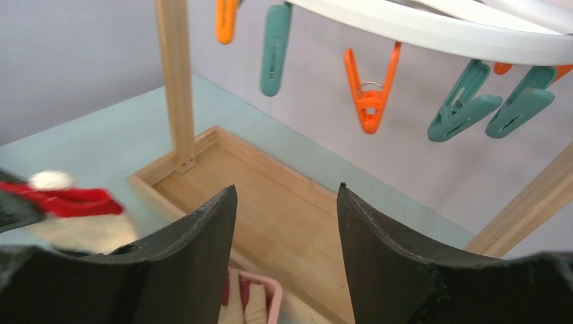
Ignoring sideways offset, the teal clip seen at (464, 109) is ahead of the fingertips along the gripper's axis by 7 cm.
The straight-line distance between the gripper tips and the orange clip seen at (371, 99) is 9 cm.
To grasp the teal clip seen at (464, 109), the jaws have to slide right.
